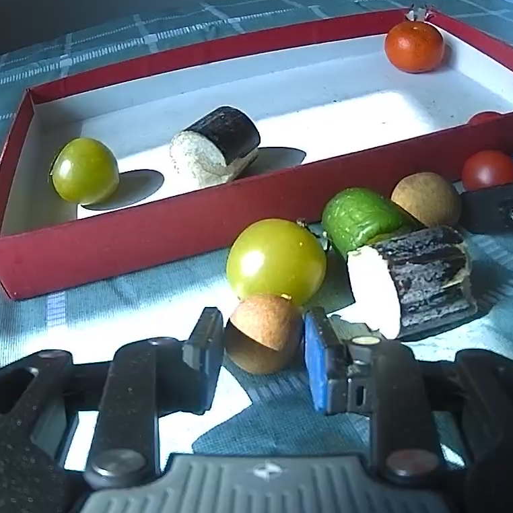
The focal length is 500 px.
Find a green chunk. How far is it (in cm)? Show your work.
Location: (361, 215)
Endpoints: (324, 232), (396, 204)
Span in the image = √((396 - 324)² + (232 - 204)²) = 77 px
Real span ≈ 2.9 cm
Depth = focal length · real span / span in the image = 500 · 2.9 / 77 = 18.8 cm
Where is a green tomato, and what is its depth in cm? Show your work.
Location: (83, 169)
Endpoints: (75, 204), (97, 140)
Span in the image = √((97 - 75)² + (204 - 140)²) = 68 px
Real span ≈ 3.4 cm
Depth = focal length · real span / span in the image = 500 · 3.4 / 68 = 25.0 cm
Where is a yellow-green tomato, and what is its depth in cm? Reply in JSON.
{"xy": [276, 259], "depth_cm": 16.9}
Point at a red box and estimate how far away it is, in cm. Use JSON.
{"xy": [119, 252], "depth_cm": 19.7}
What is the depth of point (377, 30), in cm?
37.8
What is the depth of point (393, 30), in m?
0.34
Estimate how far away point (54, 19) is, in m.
1.09
